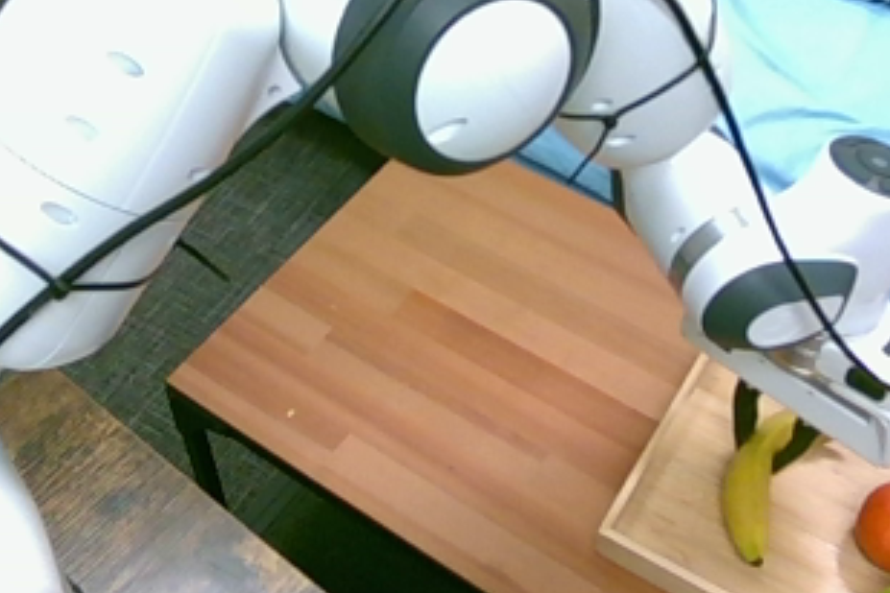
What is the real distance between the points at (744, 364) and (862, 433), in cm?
10.6
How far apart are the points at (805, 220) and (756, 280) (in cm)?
5.5
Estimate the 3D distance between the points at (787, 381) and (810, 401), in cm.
2.3
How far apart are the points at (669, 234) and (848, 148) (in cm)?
13.4
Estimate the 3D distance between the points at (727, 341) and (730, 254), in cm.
6.2
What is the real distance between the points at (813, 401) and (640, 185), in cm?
24.7
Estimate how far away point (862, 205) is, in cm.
77.1
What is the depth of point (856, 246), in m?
0.78
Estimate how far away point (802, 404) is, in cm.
93.7
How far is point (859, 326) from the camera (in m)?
0.85
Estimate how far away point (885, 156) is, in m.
0.80
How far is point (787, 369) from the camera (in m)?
0.93
